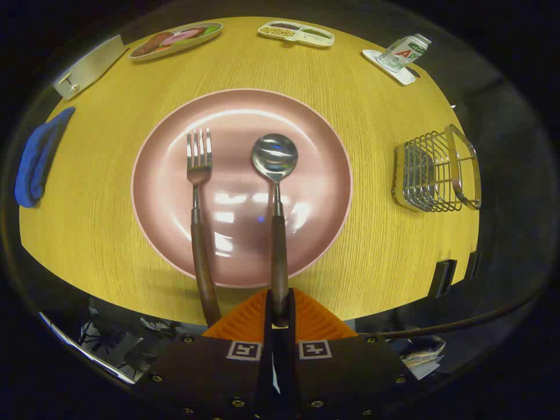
(1) Please report the distance between the lens and the pink plate seen at (314, 233). I need it in inches. Round it. Digits only.
Solution: 7
(2) What's the distance between the pink plate seen at (314, 233) and the spoon seen at (275, 174)? I need it in inches. Round it. Digits only.
Solution: 3
(3) Find the depth of the point at (342, 161). I need it in inches. Round it. Digits only.
Solution: 7
(4) Report the point-to-point distance between the point at (198, 151) and the point at (428, 164). I need it in inches. Round it. Digits only.
Solution: 10
(5) Please report the distance between the lens and the point at (428, 164). I need it in inches. Round it. Digits only.
Solution: 7
(6) Estimate depth: the spoon seen at (275, 174). I need it in inches. Round it. Digits only.
Solution: 7
